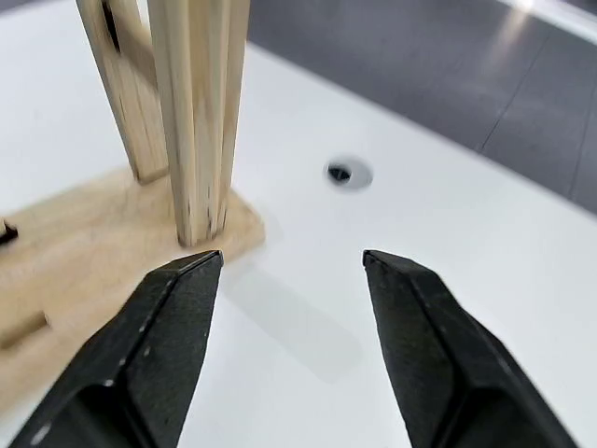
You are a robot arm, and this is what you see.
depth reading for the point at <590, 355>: 0.233 meters.
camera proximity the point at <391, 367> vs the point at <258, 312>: The point at <391, 367>.
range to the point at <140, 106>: 0.219 meters.
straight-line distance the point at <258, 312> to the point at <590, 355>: 0.280 meters.
